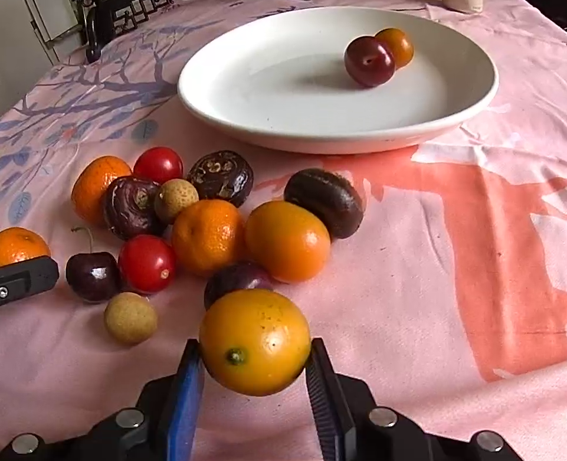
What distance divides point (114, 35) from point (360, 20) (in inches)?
18.30

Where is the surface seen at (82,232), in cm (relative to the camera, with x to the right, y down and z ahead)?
(-13.4, -0.1, 21.7)

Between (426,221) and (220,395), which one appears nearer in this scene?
(220,395)

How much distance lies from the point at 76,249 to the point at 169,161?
83 millimetres

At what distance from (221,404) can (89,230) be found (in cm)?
15.1

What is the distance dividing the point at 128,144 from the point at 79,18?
1551 millimetres

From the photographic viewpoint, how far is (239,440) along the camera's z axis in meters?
0.122

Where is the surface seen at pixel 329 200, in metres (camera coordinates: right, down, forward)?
(0.020, -0.013, 0.159)

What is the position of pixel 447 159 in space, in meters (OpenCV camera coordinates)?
(0.103, -0.046, 0.210)

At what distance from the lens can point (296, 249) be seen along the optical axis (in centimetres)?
14.9

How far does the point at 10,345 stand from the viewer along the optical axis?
6.37 inches

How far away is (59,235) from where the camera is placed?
0.219 meters

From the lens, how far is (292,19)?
13.43 inches

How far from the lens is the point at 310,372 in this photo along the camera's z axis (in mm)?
105

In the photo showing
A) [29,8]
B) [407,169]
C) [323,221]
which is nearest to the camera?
[323,221]

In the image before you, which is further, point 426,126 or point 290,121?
point 290,121

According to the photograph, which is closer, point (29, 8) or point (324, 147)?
point (324, 147)

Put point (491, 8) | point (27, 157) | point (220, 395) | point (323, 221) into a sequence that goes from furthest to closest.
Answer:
point (491, 8) > point (27, 157) > point (323, 221) > point (220, 395)

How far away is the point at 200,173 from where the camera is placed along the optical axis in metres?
0.203

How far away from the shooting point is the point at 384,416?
0.073 meters

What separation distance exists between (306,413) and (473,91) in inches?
9.30

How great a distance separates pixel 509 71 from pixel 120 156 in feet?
1.192

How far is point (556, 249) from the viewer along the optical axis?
154mm
